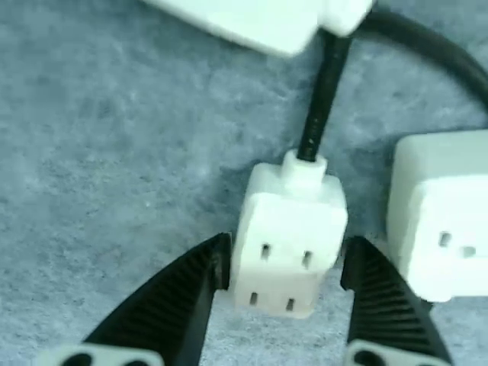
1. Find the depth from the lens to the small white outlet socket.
The small white outlet socket has a depth from the camera of 10.8 cm.
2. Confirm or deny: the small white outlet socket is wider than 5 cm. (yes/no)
No.
